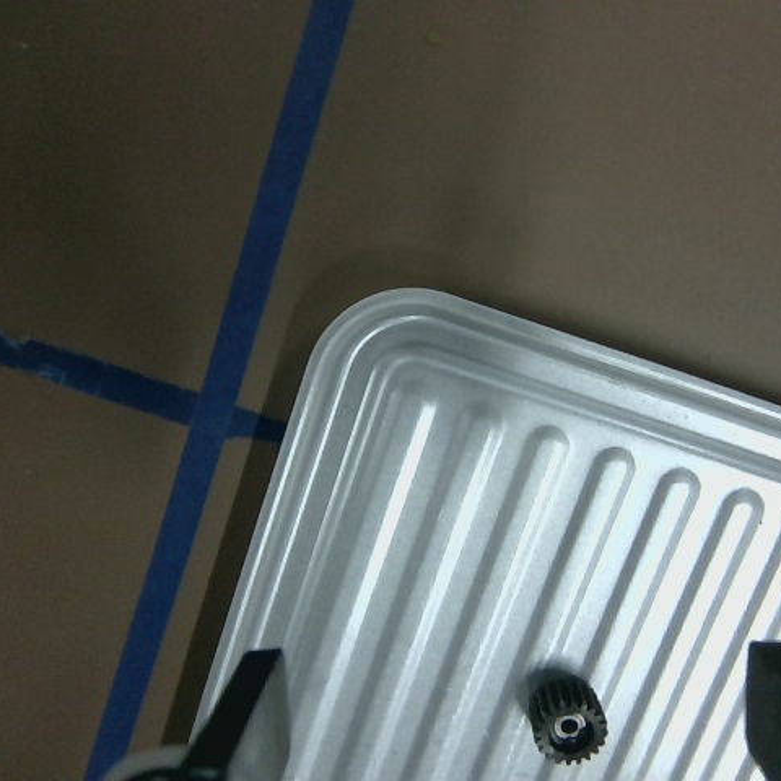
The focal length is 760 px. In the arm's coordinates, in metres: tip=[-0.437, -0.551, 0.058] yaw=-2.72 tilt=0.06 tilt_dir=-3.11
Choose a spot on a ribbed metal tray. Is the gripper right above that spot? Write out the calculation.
Ribbed metal tray: pixel (508, 497)
Spot straight below the gripper: (485, 564)
Error right in the picture ≈ 0.007 m
Error up in the picture ≈ 0.020 m
Picture right, in the arm's axes = (cos(yaw), sin(yaw)) = (cos(-2.72), sin(-2.72)) = (-0.912, -0.409)
Picture up, in the arm's axes = (-sin(yaw), cos(yaw)) = (0.409, -0.912)
Move = error right * picture right + error up * picture up = 0.007 * (-0.912, -0.409) + 0.020 * (0.409, -0.912) = (0.002, -0.021) m
Goal = tip + move = (-0.437, -0.551) + (0.002, -0.021) = (-0.435, -0.572) m
Length of the move = sqrt(0.002^2 + (-0.021)^2) = 0.021 m
Lined up (within 0.02 m)? 0.021 >= 0.02, so no
